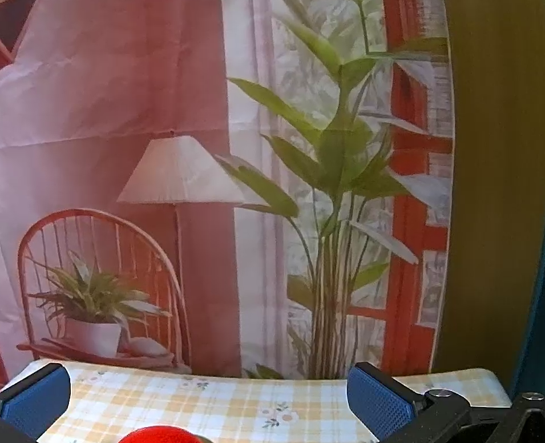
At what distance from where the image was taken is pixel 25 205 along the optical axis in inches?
32.49

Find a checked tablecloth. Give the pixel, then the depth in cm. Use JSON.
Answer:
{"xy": [286, 418], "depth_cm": 65.2}

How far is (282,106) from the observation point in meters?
0.723

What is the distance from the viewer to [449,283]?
0.767 meters

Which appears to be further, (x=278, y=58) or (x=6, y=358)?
(x=6, y=358)

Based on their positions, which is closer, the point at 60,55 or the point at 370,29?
the point at 370,29

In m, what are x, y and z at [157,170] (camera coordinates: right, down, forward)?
(-0.213, -0.098, 0.774)

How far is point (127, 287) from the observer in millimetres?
842

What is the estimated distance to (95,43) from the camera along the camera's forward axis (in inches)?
28.56

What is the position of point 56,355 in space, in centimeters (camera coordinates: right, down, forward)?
(-52.6, 32.5, 91.5)

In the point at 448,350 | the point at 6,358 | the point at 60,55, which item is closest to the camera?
the point at 60,55

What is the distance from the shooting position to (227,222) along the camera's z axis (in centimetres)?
78.4

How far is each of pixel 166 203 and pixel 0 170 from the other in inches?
16.23

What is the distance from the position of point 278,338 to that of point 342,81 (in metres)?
0.504

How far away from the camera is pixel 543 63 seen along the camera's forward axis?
689 millimetres

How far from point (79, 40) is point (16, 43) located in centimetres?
16.8

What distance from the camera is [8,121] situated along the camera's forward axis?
784mm

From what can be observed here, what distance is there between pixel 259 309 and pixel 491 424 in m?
0.760

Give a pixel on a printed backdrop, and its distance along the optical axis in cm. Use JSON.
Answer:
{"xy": [126, 124], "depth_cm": 75.9}
